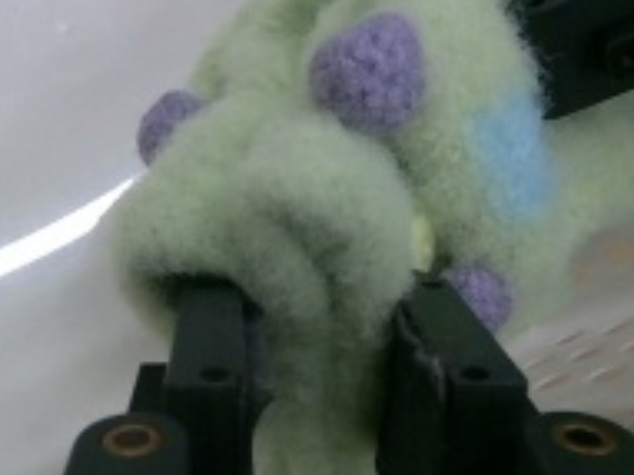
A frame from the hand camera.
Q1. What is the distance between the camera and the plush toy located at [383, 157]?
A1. Looks like 9.1 centimeters.

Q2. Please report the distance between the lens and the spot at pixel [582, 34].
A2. It's about 10.7 centimeters away.

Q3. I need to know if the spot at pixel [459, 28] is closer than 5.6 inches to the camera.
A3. yes

